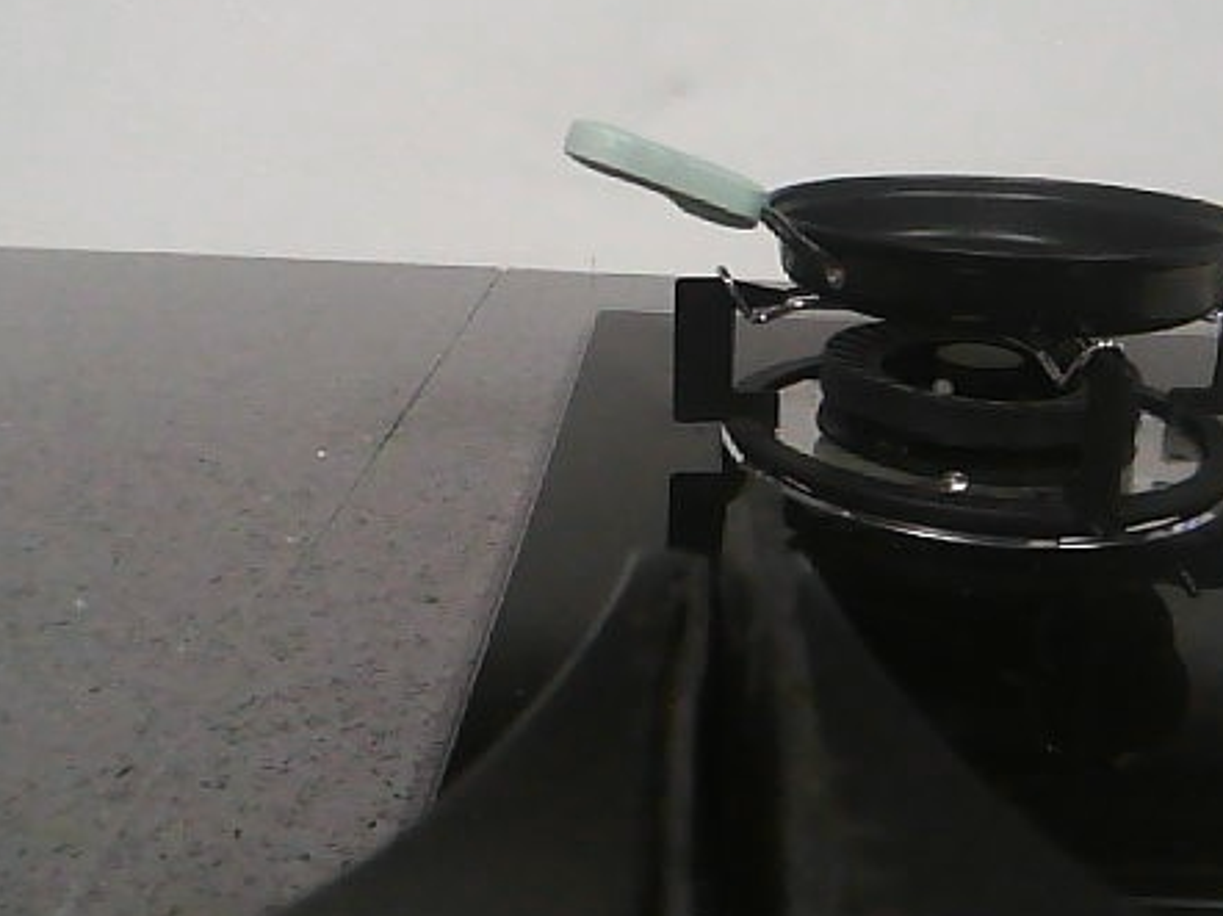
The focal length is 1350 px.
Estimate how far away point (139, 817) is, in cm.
27.5
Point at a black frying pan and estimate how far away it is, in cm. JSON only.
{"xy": [1157, 272], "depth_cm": 39.4}
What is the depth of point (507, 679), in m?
0.33
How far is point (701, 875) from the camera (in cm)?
8.4
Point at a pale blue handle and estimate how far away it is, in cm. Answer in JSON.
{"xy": [715, 192], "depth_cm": 39.9}
